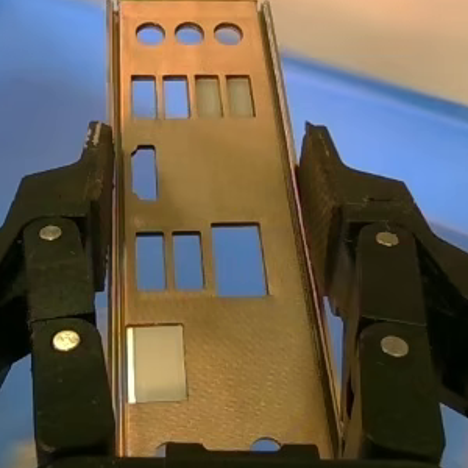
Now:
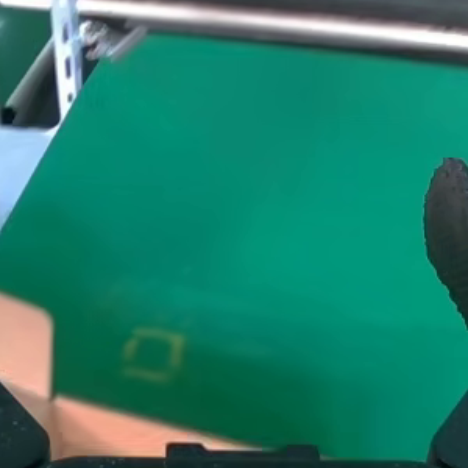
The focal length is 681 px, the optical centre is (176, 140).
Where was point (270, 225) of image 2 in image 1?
out of view
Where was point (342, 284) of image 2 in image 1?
out of view
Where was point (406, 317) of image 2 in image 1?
out of view
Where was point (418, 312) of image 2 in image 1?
out of view
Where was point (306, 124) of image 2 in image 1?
out of view
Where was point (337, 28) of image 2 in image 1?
out of view
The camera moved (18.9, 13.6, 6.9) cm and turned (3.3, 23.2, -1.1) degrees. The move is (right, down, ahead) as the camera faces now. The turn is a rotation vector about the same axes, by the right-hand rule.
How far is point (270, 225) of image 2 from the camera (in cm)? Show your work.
Match in image 1: out of view, so can't triangulate
Depth ~ 54.6 cm
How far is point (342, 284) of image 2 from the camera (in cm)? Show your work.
Match in image 1: out of view, so can't triangulate
Depth ~ 50.0 cm
